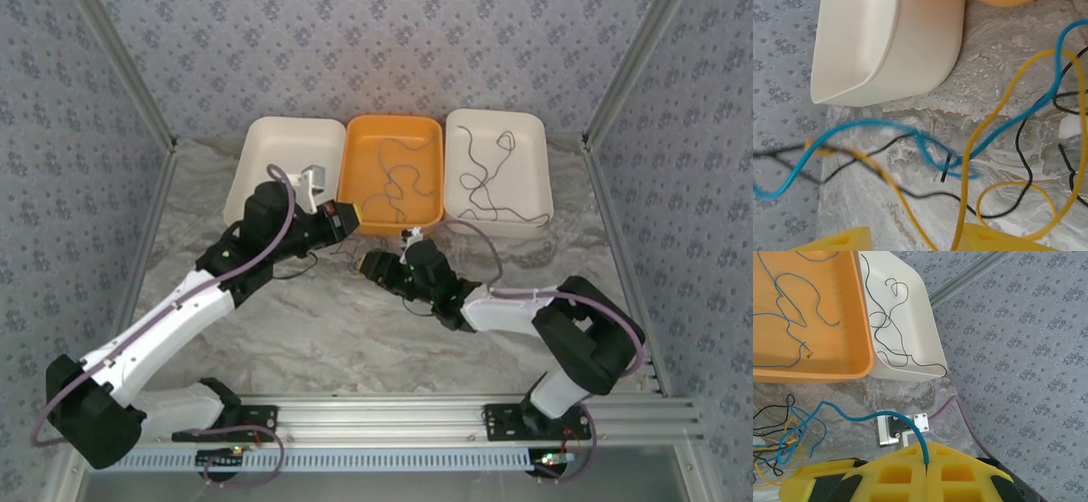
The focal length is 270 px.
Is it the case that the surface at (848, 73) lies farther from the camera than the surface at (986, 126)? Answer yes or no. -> yes
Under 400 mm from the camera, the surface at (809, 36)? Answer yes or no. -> no
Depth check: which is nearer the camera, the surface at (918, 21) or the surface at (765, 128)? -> The surface at (918, 21) is closer to the camera.
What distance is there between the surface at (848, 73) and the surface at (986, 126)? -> The distance is about 280 mm.
